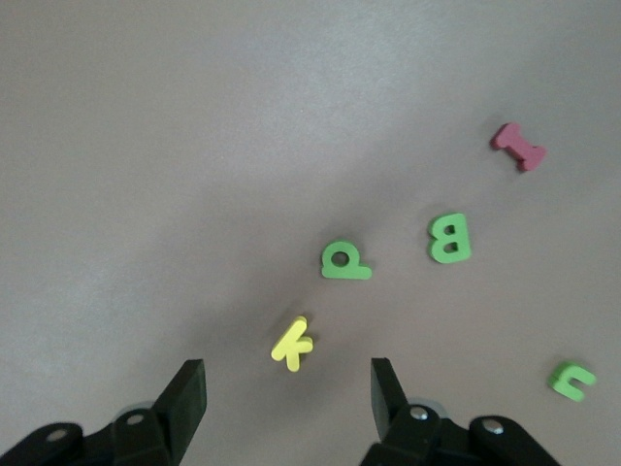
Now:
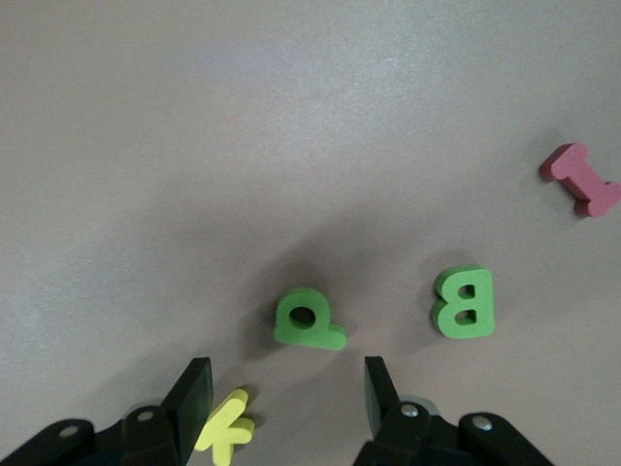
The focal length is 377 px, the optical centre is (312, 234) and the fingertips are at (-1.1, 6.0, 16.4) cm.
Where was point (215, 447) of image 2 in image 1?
[288, 356]
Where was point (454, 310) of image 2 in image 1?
[442, 243]
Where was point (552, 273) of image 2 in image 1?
[507, 212]
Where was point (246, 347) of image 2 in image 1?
[303, 284]
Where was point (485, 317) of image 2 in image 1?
[464, 246]
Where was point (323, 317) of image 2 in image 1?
[354, 257]
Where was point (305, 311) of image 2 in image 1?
[342, 254]
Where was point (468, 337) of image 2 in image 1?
[453, 261]
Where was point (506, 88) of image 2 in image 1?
[458, 82]
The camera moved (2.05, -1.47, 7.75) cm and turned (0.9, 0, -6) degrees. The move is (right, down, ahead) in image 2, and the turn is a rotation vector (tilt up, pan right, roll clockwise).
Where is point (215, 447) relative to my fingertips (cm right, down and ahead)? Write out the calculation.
Match in image 1: (288, 356)
Lens distortion: small
Corrected for the turn = (288, 356) rotated by (-0.9, 0, 6) degrees = (275, 359)
Disparity in y = 359 - 447 = -88 px
Pixels from centre = 359 - 234 = 125 px
Depth = (focal length * move down - pixels from centre * move ahead) / disparity = (377 * (-1.47) - 125 * 7.75) / (-88) = (-554.19 - 968.75) / (-88) = -1522.94 / (-88) = 17.3 cm
Right of the camera = (x - centre x) * depth / focal length = (215 - 312) * 17.3 / 377 = -4.5 cm
Down from the camera = (y - centre y) * depth / focal length = (447 - 234) * 17.3 / 377 = 9.8 cm
From the fingertips = (right, down, depth) - fingertips = (-4.5, 9.8, 17.3) - (-1.1, 6.0, 16.4) = (-3.4, 3.8, 0.9) cm
Between the fingers? no
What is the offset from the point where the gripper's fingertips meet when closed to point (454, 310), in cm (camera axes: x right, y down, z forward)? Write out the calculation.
Match in image 1: (442, 243)
Lens distortion: small
Corrected for the turn = (442, 243) rotated by (-0.9, 0, 6) degrees = (440, 262)
Disparity in y = 262 - 310 = -48 px
Pixels from centre = 262 - 234 = 28 px
Depth = (focal length * move down - pixels from centre * move ahead) / disparity = (377 * (-1.47) - 28 * 7.75) / (-48) = (-554.19 - 217) / (-48) = -771.19 / (-48) = 16.1 cm
Right of the camera = (x - centre x) * depth / focal length = (454 - 312) * 16.1 / 377 = 6.1 cm
Down from the camera = (y - centre y) * depth / focal length = (310 - 234) * 16.1 / 377 = 3.2 cm
From the fingertips = (right, down, depth) - fingertips = (6.1, 3.2, 16.1) - (-1.1, 6.0, 16.4) = (7.2, -2.8, -0.3) cm
Between the fingers? no
